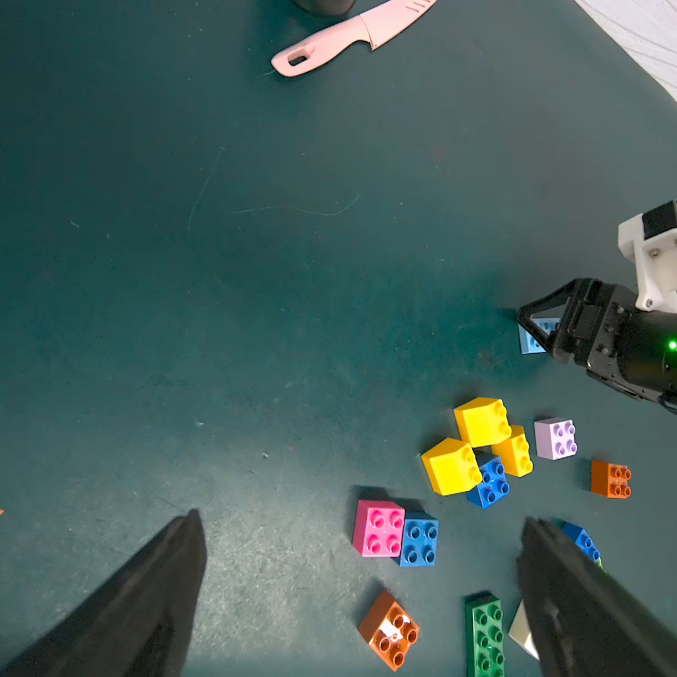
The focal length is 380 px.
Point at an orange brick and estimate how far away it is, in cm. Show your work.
Pixel: (389, 631)
Edges: (369, 610), (408, 650)
Size in the image = √((408 - 369)² + (650 - 610)²) = 56 px
Physical size ≈ 4.0 cm
Distance from the camera = focal length × physical size / size in the image = 380 × 4.0 / 56 = 27.1 cm
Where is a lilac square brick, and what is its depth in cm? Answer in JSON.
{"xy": [555, 431], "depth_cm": 36.0}
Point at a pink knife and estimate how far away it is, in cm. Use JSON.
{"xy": [378, 24], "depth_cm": 33.2}
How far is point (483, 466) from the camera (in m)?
0.317
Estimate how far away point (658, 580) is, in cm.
43.0
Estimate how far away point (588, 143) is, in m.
0.447
